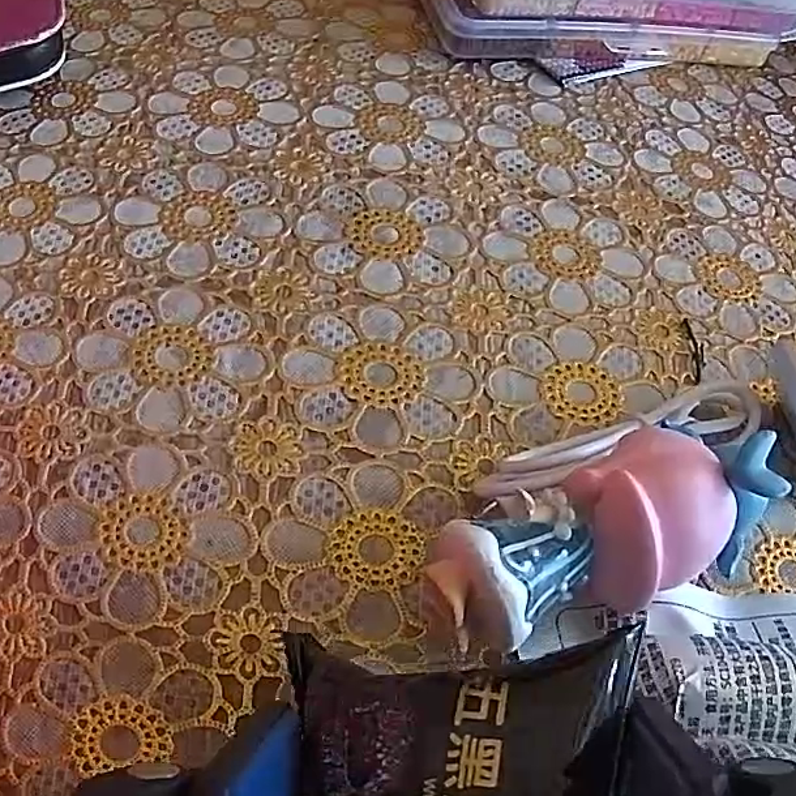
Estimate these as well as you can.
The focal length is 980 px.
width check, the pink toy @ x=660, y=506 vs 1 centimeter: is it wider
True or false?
true
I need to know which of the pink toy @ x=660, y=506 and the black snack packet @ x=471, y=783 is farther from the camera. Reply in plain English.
Given the pink toy @ x=660, y=506 and the black snack packet @ x=471, y=783, the farther one from the lens is the pink toy.
